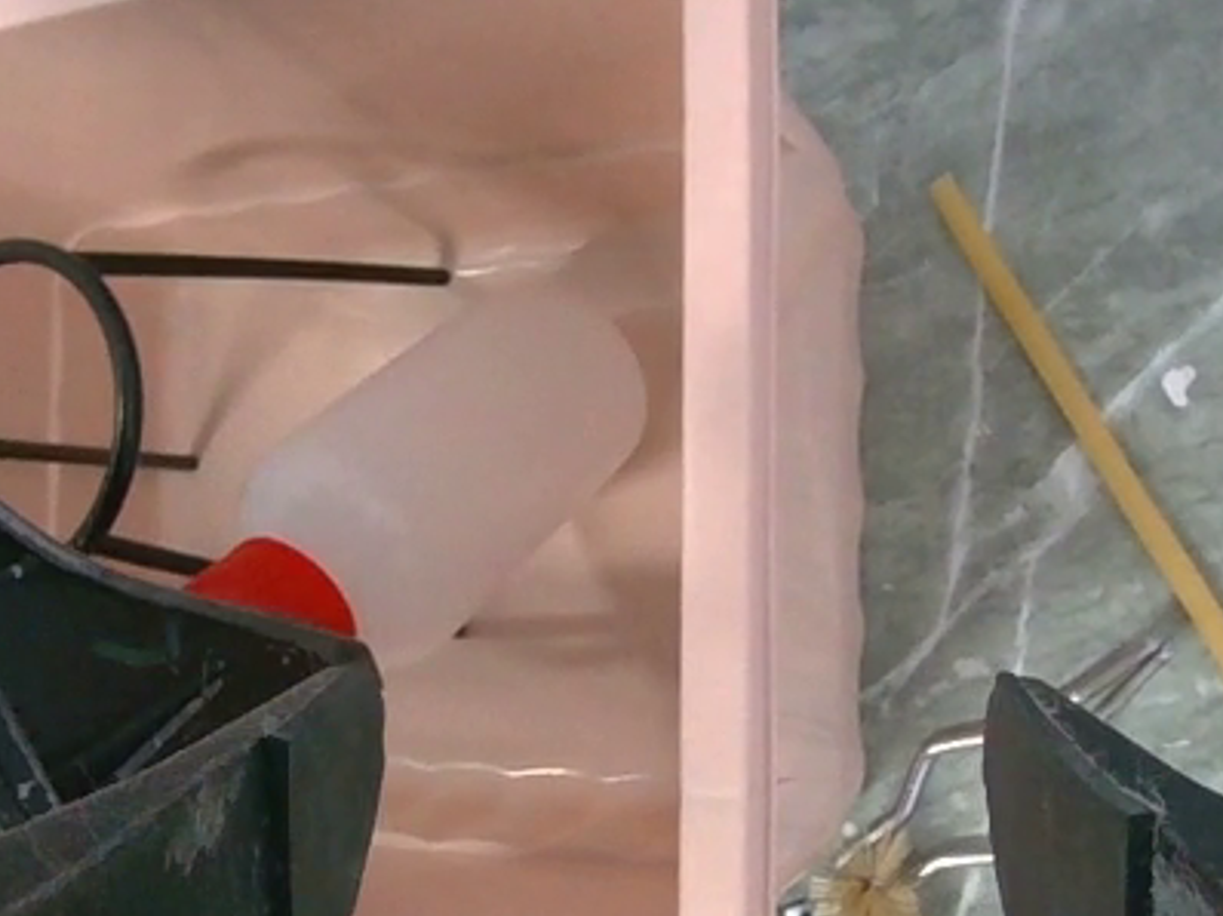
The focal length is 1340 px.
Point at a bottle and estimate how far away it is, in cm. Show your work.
Position in the image: (459, 456)
Edge pixels: (342, 396), (516, 570)
Size in pixels = sqrt((516 - 342)**2 + (570 - 396)**2) = 246 px
Physical size ~ 5.8 cm
Distance = focal length * physical size / size in pixels = 1340 * 5.8 / 246 = 31.6 cm
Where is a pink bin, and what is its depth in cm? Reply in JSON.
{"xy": [431, 72], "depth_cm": 31.3}
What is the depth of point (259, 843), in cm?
11.5
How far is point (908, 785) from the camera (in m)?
0.344
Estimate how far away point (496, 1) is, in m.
0.272
